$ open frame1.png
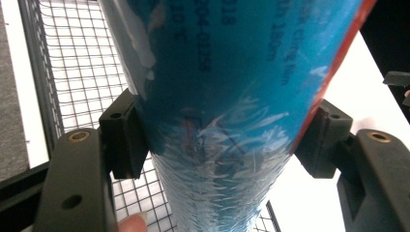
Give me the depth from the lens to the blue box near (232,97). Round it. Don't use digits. Six centimetres
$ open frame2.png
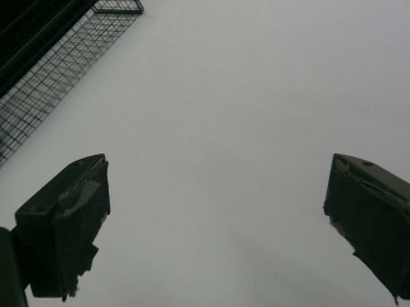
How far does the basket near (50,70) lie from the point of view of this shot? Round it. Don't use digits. Forty-two centimetres
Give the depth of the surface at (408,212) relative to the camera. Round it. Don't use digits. Seven centimetres
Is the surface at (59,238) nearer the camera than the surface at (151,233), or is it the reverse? The surface at (59,238)
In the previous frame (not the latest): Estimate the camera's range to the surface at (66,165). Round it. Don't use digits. Six centimetres
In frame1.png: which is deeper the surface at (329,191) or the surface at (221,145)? The surface at (329,191)
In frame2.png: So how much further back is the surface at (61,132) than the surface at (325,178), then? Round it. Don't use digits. Thirteen centimetres
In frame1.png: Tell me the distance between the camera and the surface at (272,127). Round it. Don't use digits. Seven centimetres
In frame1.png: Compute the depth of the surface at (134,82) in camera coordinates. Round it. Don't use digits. Seven centimetres
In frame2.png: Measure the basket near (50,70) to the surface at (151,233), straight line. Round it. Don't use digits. Thirty-four centimetres
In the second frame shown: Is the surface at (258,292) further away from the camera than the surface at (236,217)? No
